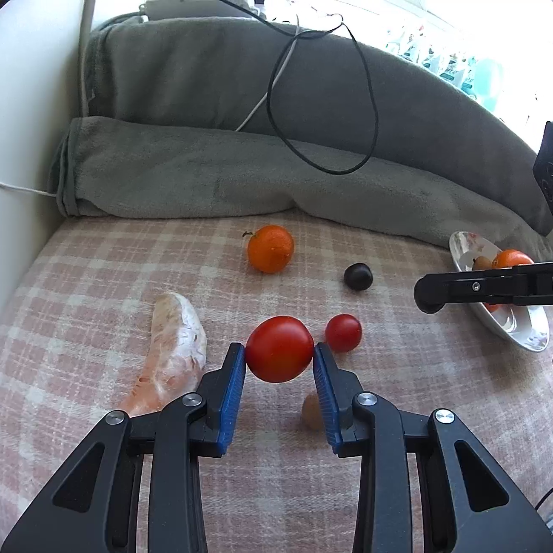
Hey, quick one: is the tangerine or the small red tomato near 343,332 the smaller object in real life? Answer: small red tomato
Against the large red tomato near 280,348, is the tangerine down or up in the picture? Answer: up
On the screen, to get to the small red tomato near 343,332, which vertical direction does the tangerine need to take? Answer: down
The large red tomato near 280,348 is the target. Does the tangerine need to go farther from the camera or closer to it to reach it? Answer with one word. Answer: closer
